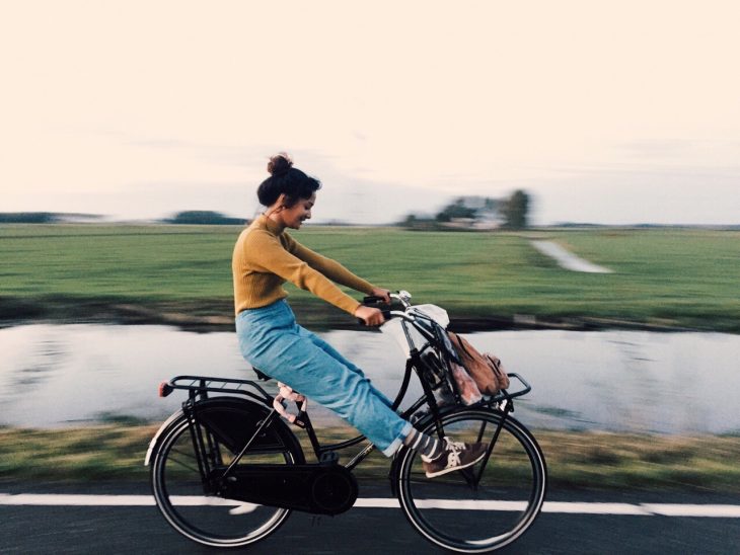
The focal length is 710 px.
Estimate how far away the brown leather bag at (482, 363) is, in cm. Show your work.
Edges: (452, 332), (493, 394)
Actual size ≈ 30.7 cm
Apparent size = √((493 − 452)² + (394 − 332)²) = 74 px
Depth = focal length × actual size / apparent size = 710 × 30.7 / 74 = 294.6 cm
